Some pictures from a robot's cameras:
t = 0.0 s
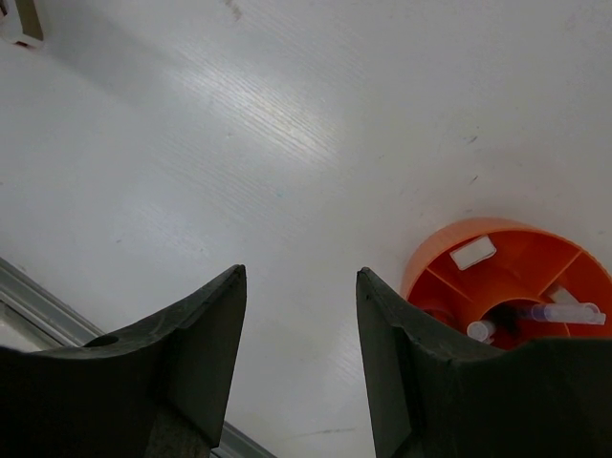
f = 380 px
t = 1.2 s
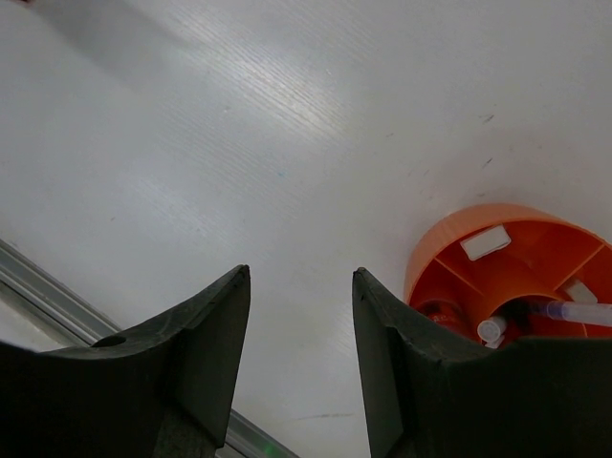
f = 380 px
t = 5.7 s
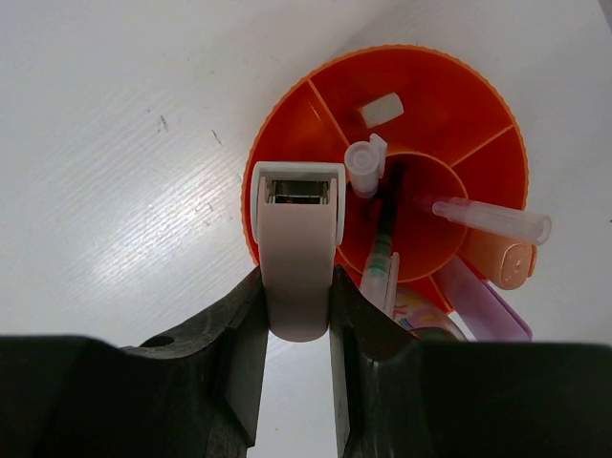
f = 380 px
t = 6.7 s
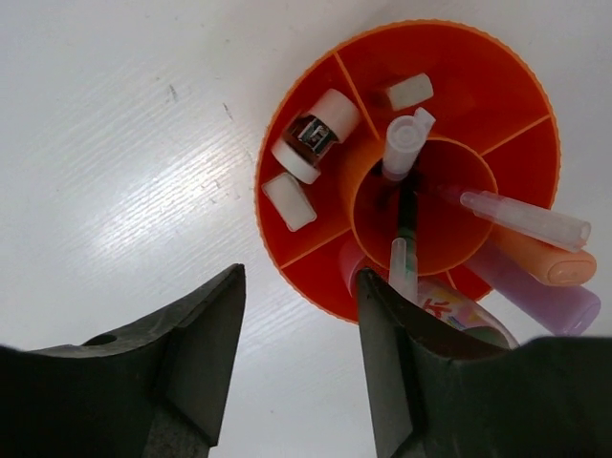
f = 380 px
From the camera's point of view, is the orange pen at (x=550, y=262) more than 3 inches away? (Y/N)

Y.

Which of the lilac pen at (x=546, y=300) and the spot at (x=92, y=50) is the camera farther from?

spot at (x=92, y=50)

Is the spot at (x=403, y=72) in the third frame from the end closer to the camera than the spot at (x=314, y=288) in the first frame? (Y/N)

Y.

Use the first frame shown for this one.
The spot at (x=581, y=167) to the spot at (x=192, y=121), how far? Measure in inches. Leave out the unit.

14.6

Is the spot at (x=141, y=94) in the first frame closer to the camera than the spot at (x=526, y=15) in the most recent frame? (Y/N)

N.

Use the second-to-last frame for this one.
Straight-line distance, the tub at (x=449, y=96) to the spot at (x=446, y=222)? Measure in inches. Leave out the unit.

2.8

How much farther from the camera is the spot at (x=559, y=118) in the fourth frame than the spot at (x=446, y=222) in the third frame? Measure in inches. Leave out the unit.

3.3

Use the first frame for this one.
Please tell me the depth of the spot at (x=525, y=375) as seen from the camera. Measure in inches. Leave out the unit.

1.4

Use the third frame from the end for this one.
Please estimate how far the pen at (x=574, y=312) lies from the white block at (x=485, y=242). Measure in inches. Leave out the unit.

2.7

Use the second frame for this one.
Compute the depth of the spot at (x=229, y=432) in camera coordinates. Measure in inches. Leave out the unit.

17.4

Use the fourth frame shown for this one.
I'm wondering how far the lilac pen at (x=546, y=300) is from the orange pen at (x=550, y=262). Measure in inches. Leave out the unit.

1.1

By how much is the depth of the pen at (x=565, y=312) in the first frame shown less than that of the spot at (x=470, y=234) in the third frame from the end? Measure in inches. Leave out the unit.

1.7

